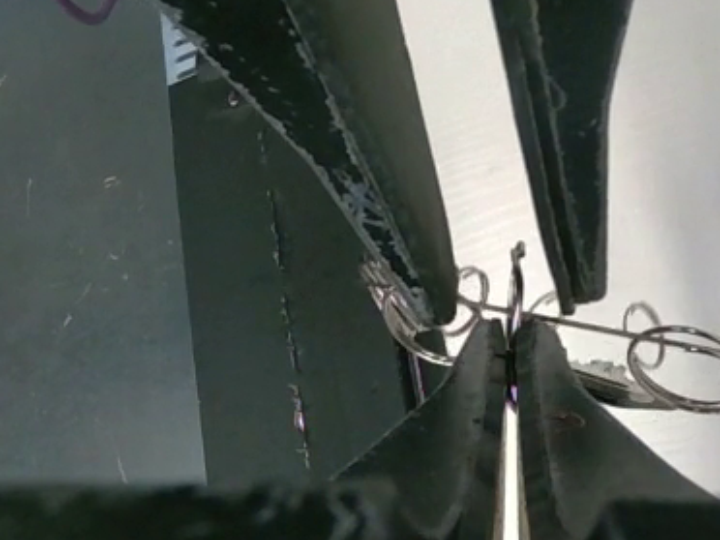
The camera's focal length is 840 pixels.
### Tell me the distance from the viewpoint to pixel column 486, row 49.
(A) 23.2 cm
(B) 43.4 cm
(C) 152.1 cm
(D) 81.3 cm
B

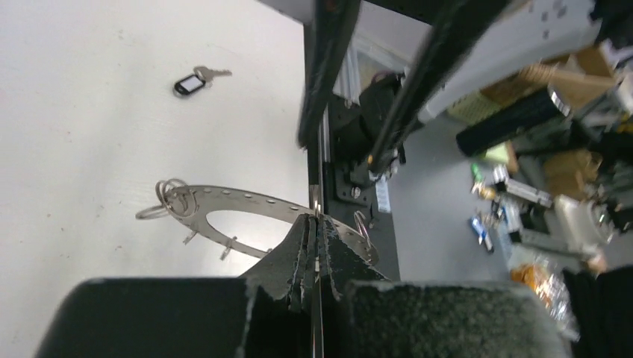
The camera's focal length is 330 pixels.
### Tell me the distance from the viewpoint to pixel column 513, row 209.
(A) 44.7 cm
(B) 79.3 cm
B

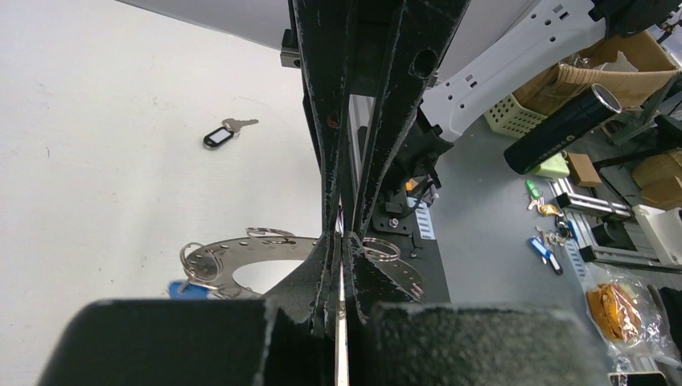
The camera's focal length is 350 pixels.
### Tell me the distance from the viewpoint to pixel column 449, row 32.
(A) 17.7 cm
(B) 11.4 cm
B

